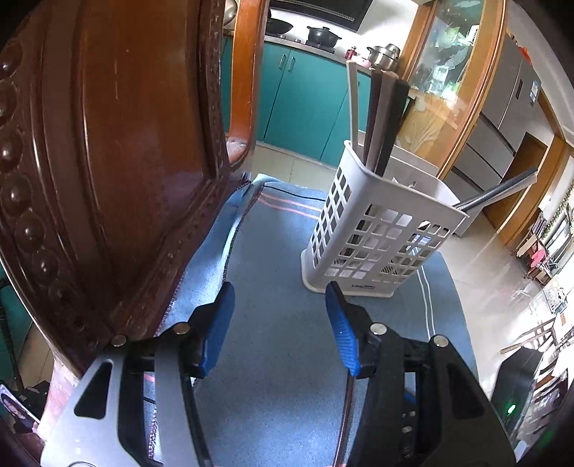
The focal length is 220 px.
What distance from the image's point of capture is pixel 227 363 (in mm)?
161

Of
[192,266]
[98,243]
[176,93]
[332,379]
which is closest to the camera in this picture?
[98,243]

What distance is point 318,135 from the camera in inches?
54.82

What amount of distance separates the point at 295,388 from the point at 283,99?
1475mm

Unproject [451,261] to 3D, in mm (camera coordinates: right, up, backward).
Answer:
(1266, -205, -1236)

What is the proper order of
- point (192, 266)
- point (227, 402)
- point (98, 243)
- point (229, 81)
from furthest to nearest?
point (229, 81) > point (192, 266) > point (227, 402) > point (98, 243)

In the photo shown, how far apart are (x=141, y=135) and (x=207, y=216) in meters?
0.106

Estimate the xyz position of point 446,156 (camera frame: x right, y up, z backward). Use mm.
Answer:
(773, 350, -744)

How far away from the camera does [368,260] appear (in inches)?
8.31

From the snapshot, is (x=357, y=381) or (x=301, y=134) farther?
(x=301, y=134)

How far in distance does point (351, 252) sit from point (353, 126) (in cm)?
11.6

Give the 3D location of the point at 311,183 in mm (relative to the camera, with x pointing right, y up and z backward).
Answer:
(211, 305, -1323)

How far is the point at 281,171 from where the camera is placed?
1320mm

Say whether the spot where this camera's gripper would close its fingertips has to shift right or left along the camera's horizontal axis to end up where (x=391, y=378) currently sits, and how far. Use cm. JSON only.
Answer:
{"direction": "right", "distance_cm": 3.6}

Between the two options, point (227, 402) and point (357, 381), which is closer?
point (227, 402)

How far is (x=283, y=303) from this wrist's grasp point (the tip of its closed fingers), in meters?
0.101

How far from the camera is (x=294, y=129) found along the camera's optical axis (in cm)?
138.7

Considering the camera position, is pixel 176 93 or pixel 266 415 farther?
pixel 266 415

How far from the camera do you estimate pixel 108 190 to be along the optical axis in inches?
2.88

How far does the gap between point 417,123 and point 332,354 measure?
1.416m

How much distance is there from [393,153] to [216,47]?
196mm

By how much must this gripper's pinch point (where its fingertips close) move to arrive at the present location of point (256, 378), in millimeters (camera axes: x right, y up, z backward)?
(-18, -89, -29)

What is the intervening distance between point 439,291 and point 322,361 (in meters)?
0.235

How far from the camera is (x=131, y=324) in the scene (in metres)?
0.096

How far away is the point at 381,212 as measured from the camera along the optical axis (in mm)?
166

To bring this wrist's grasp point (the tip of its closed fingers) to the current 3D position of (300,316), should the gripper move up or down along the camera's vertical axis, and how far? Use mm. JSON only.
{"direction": "down", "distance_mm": 52}

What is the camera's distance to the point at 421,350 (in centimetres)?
6.5
